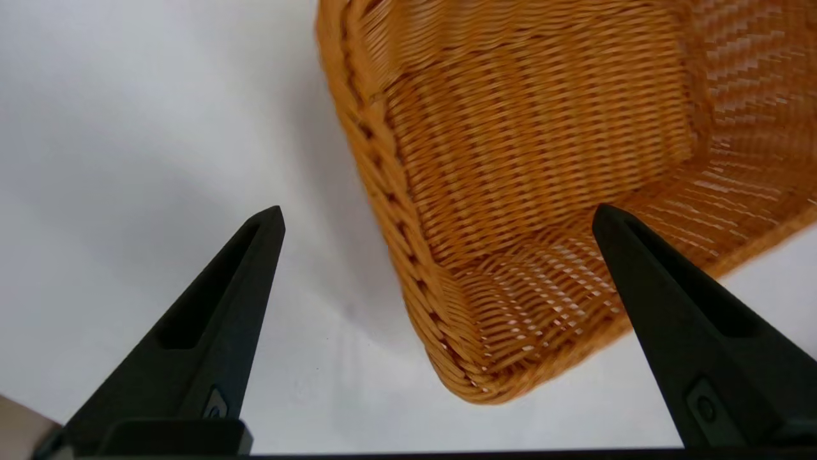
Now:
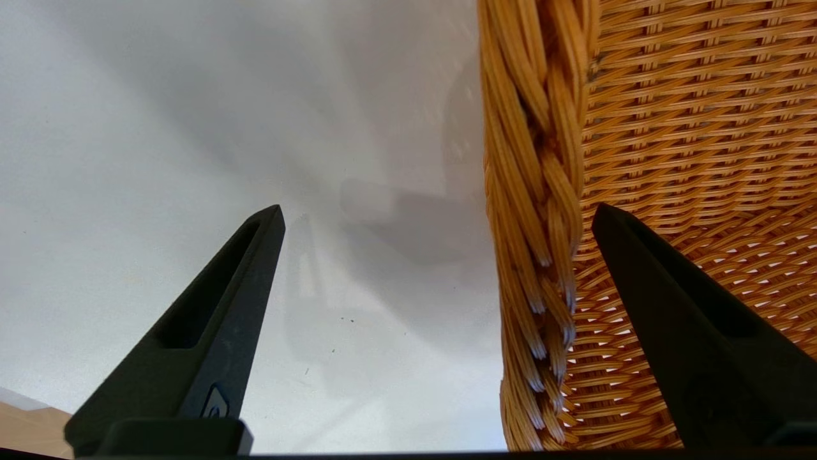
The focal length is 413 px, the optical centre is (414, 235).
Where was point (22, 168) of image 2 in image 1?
[101, 240]
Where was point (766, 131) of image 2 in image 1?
[567, 152]
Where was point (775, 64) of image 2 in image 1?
[551, 114]
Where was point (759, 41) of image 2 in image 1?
[535, 103]
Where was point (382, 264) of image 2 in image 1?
[340, 285]
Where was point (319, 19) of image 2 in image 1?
[277, 130]
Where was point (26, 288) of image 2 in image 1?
[91, 329]
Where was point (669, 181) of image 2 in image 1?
[518, 192]
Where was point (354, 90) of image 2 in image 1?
[303, 167]
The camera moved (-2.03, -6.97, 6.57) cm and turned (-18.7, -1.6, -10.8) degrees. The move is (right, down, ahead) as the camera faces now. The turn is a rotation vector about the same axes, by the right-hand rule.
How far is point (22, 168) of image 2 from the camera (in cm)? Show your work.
Same point in image 1: (101, 240)
Lens distortion: small
With the camera's turn undone = (101, 240) rotated by (18.7, 1.6, 10.8) degrees = (114, 40)
Parallax in y = 40 - 168 = -128 px
Pixels from centre = 40 - 235 = -195 px
Depth = (focal length * move down - pixels from centre * move ahead) / parallax = (413 * (-6.97) - (-195) * 6.57) / (-128) = (-2878.61 - (-1281.15)) / (-128) = -1597.46 / (-128) = 12.5 cm
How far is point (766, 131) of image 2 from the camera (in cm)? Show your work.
Same point in image 1: (567, 152)
Lens distortion: small
With the camera's turn undone = (567, 152) rotated by (18.7, 1.6, 10.8) degrees = (628, 33)
Parallax in x = 628 - 766 = -138 px
Pixels from centre = 628 - 414 = 214 px
Depth = (focal length * move right - pixels from centre * move ahead) / parallax = (413 * (-2.03) - 214 * 6.57) / (-138) = (-838.39 - 1405.98) / (-138) = -2244.37 / (-138) = 16.3 cm
